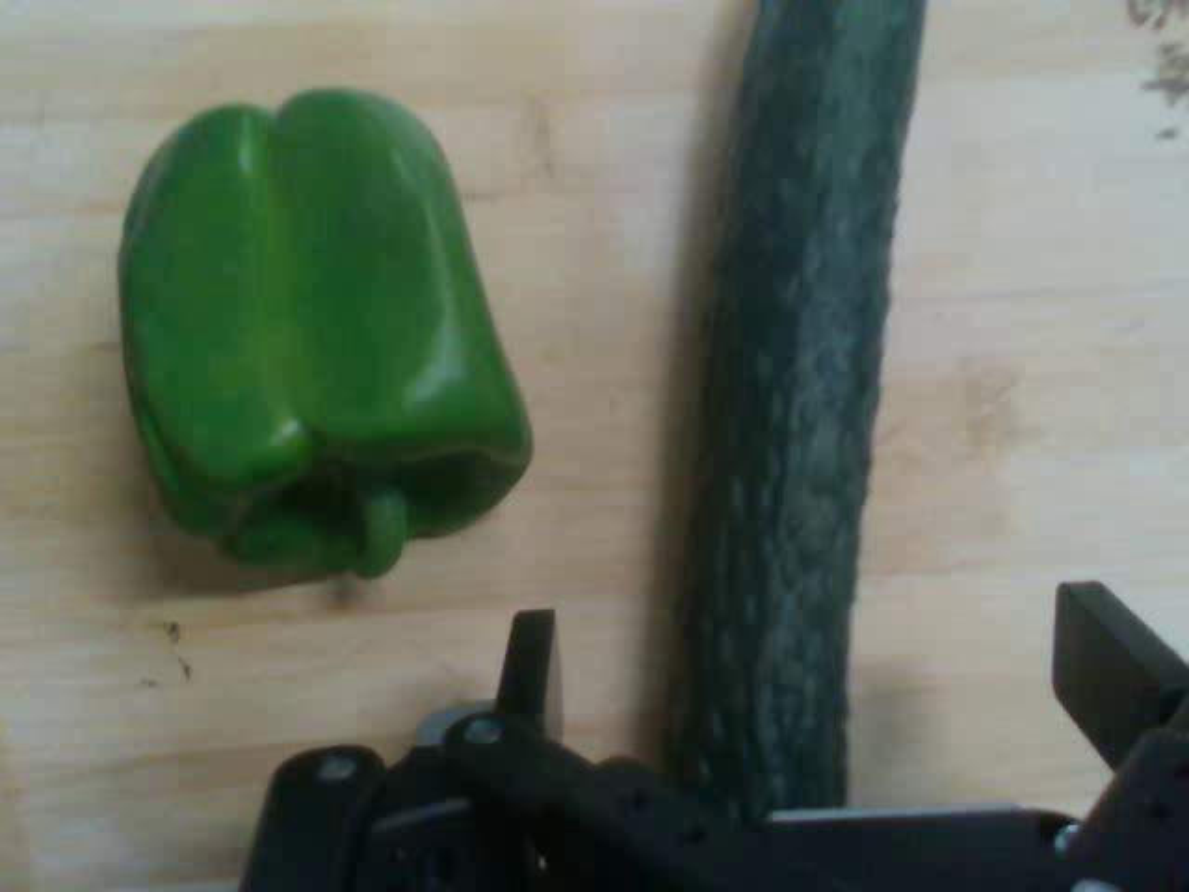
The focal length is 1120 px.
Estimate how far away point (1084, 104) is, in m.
0.281
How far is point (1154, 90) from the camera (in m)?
0.284
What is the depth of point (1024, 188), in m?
0.273
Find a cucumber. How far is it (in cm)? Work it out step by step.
Position in the image: (794, 320)
Edges: (701, 398), (873, 415)
Apparent size = √((873 - 701)² + (415 - 398)²) = 173 px
Real size ≈ 3.5 cm
Depth = focal length × real size / apparent size = 1120 × 3.5 / 173 = 22.7 cm
